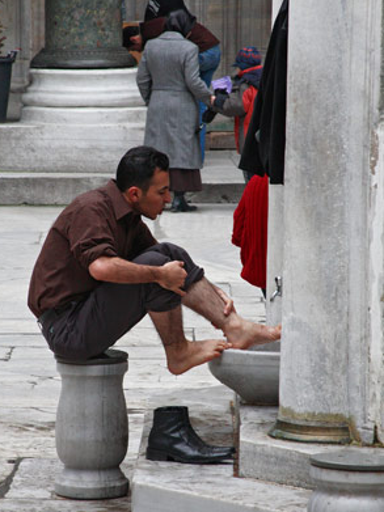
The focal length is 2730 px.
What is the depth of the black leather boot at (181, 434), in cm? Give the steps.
Endpoints: (147, 441), (234, 448)
Actual size ≈ 31.7 cm
Size in the image = √((234 - 147)² + (448 - 441)²) = 87 px
Distance from the camera = focal length · actual size / size in the image = 2730 · 31.7 / 87 = 994.7 cm
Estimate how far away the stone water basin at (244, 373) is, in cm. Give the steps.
Endpoints: (208, 367), (279, 367)
Actual size ≈ 27.1 cm
Size in the image = 279 - 208 = 71 px
Distance from the camera = focal length · actual size / size in the image = 2730 · 27.1 / 71 = 1042.0 cm
